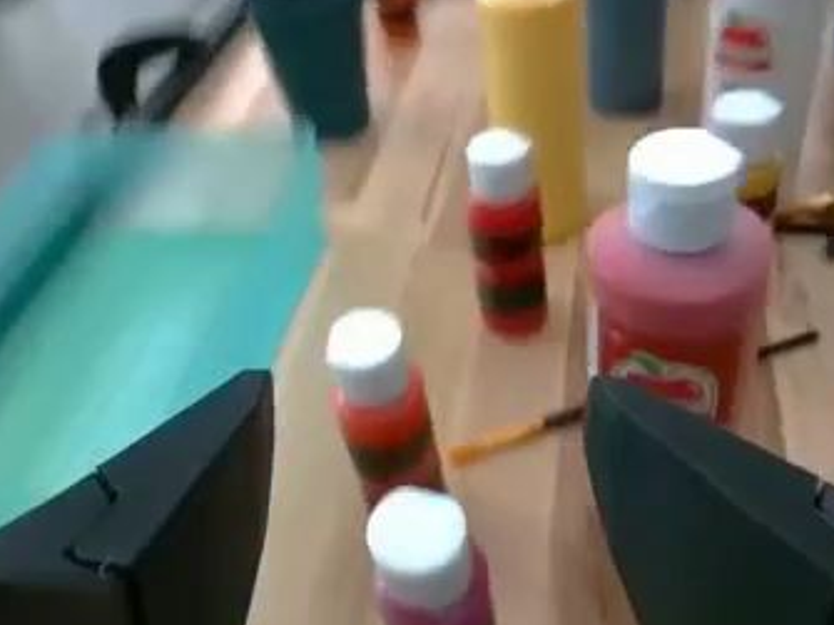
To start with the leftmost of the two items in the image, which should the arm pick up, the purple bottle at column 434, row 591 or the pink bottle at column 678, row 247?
the purple bottle
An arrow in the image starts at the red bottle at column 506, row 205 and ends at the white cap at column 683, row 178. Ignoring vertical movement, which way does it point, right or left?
right
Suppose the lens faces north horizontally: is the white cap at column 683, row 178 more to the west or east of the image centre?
east
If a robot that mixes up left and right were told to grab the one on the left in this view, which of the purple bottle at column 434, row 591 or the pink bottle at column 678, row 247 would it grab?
the pink bottle
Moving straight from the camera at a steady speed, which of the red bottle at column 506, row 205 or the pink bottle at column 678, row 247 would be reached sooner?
the pink bottle
